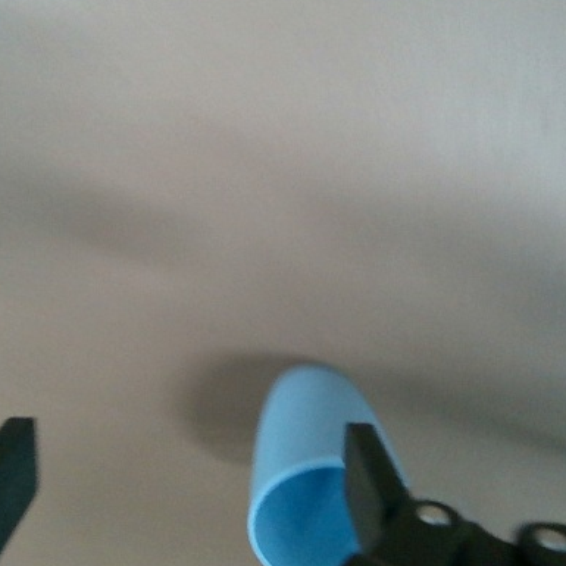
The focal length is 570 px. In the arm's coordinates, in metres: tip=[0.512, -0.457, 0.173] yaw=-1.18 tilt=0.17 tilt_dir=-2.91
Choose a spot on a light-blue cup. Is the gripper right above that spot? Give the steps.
Light-blue cup: at (302, 534)
Going straight down, the gripper lands at: (216, 273)
Offset right in the image ~ 0.044 m
Offset up in the image ~ -0.112 m
Image right, in the arm's axes = (cos(yaw), sin(yaw)) = (cos(-1.18), sin(-1.18)) = (0.381, -0.925)
Image up, in the arm's axes = (-sin(yaw), cos(yaw)) = (0.925, 0.381)
Move = offset right * image right + offset up * image up = 0.044 * (0.381, -0.925) + (-0.112) * (0.925, 0.381) = (-0.087, -0.083) m
New position = tip + move = (0.512, -0.457) + (-0.087, -0.083) = (0.425, -0.540) m
Length of the move = sqrt((-0.087)**2 + (-0.083)**2) = 0.120 m
Lined up (within 0.02 m)? 0.120 >= 0.02, so no
